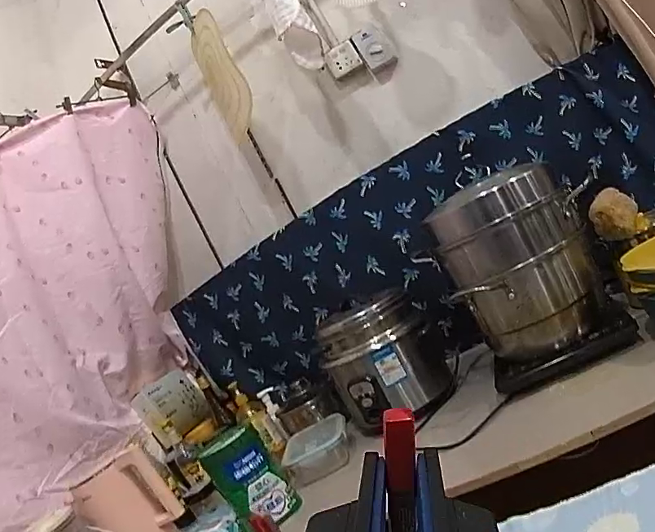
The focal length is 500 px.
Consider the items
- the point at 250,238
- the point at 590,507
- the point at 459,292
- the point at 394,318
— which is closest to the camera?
the point at 590,507

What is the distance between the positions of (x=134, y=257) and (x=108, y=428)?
0.492m

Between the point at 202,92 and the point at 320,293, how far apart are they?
0.737 meters

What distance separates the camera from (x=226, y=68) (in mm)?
1163

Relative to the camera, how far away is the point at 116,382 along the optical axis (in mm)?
1226

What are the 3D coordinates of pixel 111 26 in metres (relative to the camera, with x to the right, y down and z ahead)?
(-0.796, -0.878, 1.559)

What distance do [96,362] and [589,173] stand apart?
1288 millimetres

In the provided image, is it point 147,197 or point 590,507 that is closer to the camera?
point 590,507

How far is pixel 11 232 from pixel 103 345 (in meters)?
0.387

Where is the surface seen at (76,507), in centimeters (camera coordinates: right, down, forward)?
(-46.6, 40.2, 74.5)

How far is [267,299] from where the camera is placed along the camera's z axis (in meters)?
1.388

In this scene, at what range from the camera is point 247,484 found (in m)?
0.839

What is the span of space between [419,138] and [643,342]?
79.1cm

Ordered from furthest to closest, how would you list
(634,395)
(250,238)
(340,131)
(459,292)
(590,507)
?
(250,238)
(340,131)
(459,292)
(634,395)
(590,507)

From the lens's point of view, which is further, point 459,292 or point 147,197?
point 147,197

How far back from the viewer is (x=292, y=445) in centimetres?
106.3

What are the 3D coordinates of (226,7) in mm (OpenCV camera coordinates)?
(-336, -815, 1422)

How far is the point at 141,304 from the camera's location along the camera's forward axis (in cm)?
133.7

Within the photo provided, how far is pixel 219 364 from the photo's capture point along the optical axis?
1478 mm

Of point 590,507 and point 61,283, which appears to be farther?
point 61,283

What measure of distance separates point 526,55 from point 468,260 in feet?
2.342

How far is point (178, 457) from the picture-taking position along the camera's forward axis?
1127mm

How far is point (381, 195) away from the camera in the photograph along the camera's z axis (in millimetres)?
1238
